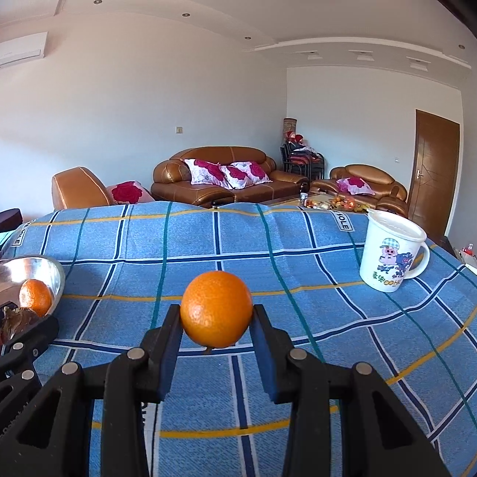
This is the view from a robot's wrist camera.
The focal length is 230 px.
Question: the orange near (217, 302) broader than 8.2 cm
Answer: No.

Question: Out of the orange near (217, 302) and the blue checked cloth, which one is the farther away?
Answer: The blue checked cloth.

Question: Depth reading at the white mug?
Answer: ~22.3 cm.

